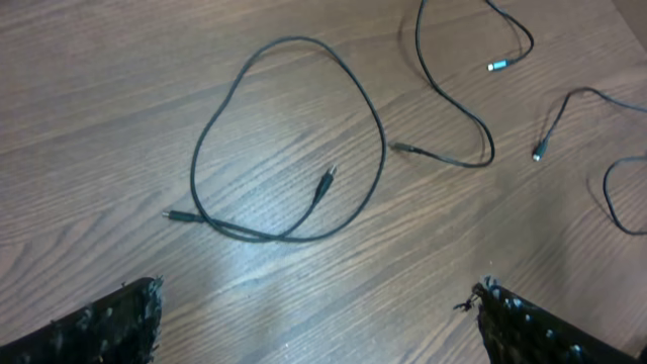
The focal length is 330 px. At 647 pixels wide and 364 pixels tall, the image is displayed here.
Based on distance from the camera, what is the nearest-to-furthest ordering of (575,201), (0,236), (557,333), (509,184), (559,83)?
(557,333), (0,236), (509,184), (575,201), (559,83)

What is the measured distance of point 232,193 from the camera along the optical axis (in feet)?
1.19

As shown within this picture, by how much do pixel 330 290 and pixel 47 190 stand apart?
0.988 ft

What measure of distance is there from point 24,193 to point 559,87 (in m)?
0.77

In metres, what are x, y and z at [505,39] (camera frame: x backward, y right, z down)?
(-0.566, 0.315, -0.249)

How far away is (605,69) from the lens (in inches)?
24.76

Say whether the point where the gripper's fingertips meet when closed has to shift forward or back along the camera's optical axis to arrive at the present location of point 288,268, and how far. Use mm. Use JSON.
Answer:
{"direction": "forward", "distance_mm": 265}

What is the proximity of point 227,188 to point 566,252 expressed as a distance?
49.1cm

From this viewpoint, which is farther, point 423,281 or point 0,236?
point 423,281

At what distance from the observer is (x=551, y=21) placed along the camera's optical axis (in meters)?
0.62

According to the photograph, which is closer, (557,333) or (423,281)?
(557,333)

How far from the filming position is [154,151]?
0.35 meters

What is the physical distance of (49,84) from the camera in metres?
0.34

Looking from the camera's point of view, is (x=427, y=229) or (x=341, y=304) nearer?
(x=341, y=304)

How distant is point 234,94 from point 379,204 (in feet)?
0.73

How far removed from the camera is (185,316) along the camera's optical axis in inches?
12.57

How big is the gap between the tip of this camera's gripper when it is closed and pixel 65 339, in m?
0.06

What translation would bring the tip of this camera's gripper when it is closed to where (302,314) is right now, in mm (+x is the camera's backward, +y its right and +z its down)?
(-256, -23, 108)

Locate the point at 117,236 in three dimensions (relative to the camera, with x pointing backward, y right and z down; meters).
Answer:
(-0.321, -0.204, 0.052)

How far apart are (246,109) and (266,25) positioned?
127 millimetres

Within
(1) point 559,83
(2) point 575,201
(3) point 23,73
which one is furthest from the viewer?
(1) point 559,83

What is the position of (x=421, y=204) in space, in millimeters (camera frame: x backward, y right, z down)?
(-430, 125, 29)

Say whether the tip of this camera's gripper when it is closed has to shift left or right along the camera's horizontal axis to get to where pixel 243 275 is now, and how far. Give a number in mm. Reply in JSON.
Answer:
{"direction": "left", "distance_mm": 85}

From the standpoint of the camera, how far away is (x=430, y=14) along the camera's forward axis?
52.8cm

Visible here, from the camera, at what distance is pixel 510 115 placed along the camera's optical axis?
52.1 cm

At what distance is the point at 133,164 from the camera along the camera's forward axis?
0.34m

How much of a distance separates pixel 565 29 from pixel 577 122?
0.20 metres
